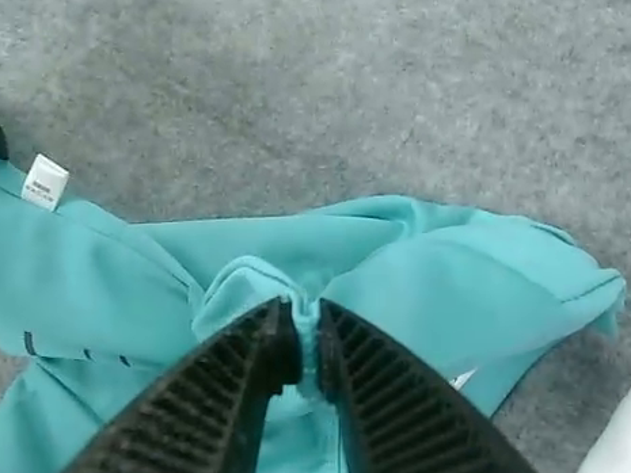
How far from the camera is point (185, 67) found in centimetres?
26.6

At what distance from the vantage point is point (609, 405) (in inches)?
8.96

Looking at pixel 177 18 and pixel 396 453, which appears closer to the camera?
pixel 396 453

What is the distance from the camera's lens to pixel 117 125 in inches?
10.45

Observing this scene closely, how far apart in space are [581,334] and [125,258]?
171 millimetres

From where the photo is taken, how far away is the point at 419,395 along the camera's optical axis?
4.05 inches

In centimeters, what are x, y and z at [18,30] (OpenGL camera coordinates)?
(-13.0, 9.1, -27.7)

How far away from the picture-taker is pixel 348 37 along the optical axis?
10.21 inches

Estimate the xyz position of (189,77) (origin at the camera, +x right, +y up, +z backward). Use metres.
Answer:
(-0.054, 0.068, -0.265)

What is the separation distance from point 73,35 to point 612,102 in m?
0.228

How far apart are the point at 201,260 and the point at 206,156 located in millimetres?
56

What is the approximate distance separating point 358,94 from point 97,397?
6.12 inches

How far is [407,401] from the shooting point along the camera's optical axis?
101 mm

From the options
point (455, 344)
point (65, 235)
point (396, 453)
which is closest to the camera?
point (396, 453)

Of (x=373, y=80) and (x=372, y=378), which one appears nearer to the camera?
(x=372, y=378)

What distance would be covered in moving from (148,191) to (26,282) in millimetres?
59

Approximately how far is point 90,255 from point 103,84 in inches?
3.36

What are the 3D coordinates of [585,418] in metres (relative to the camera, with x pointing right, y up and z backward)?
(0.101, -0.068, -0.228)

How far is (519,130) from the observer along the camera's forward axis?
0.246 m

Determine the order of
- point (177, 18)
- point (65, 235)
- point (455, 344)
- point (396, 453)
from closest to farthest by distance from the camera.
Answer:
point (396, 453), point (455, 344), point (65, 235), point (177, 18)

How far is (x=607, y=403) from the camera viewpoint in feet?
0.747

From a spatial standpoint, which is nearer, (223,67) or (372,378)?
(372,378)

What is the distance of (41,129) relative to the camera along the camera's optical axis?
0.883 feet
